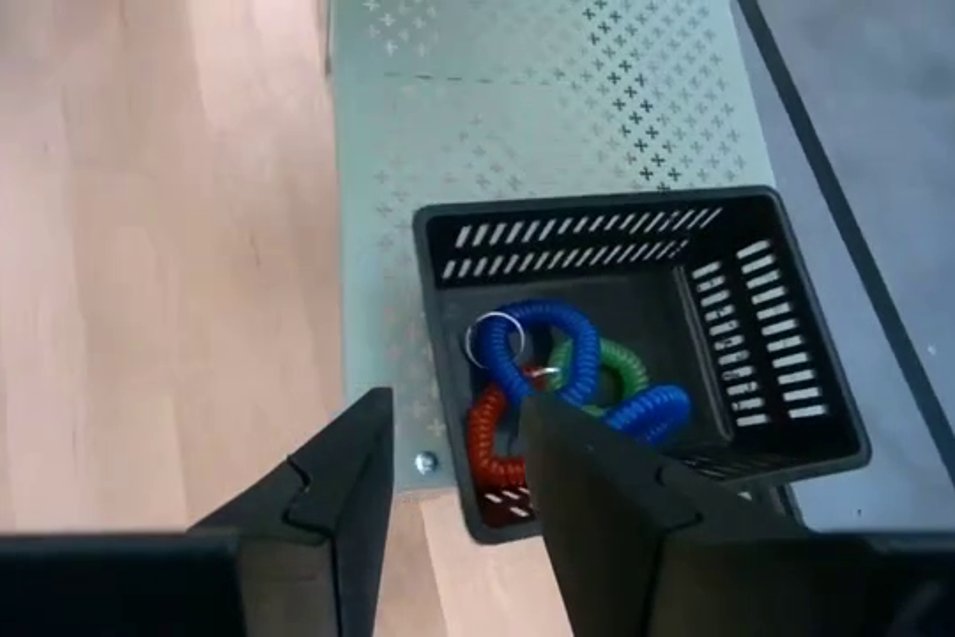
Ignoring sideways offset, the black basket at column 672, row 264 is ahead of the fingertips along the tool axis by 167 millimetres.
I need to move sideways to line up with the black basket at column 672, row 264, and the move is 113 millimetres right.
